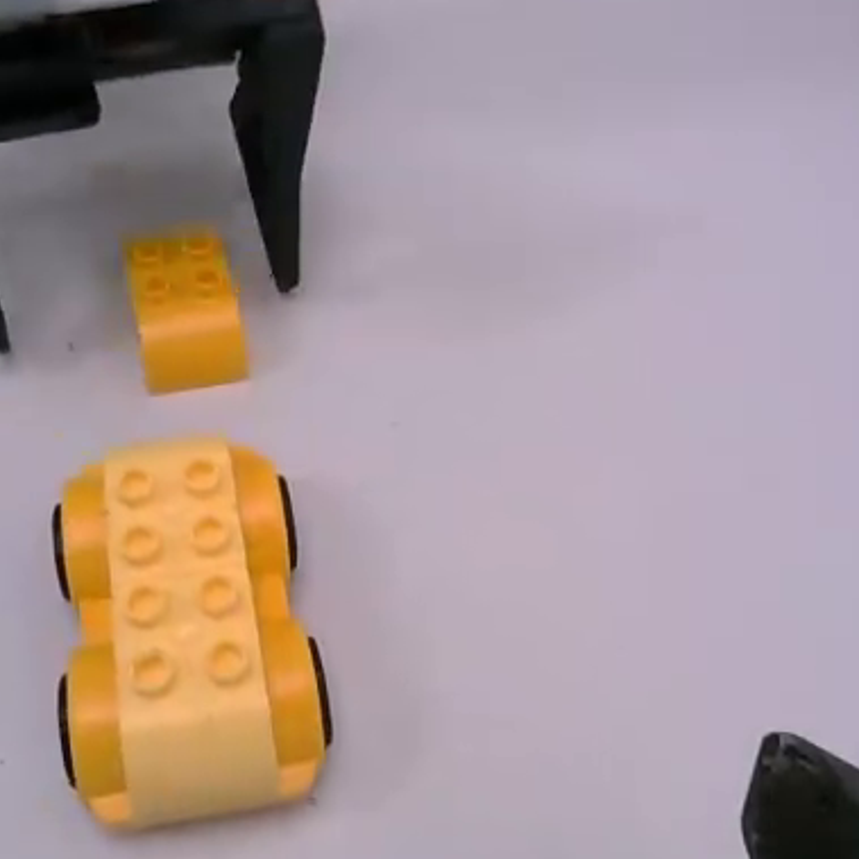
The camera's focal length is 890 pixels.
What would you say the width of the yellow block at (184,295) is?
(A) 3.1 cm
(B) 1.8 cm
A

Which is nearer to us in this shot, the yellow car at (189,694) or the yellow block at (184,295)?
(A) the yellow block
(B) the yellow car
B

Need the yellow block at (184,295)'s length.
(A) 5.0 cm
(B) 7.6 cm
A

